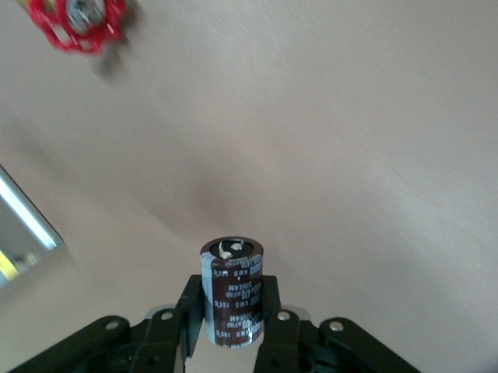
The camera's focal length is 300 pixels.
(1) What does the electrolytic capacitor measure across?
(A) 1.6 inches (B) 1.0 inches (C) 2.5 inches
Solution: B
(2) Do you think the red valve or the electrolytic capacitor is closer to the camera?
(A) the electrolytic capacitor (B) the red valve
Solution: A
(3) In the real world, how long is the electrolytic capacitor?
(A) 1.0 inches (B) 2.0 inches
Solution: B
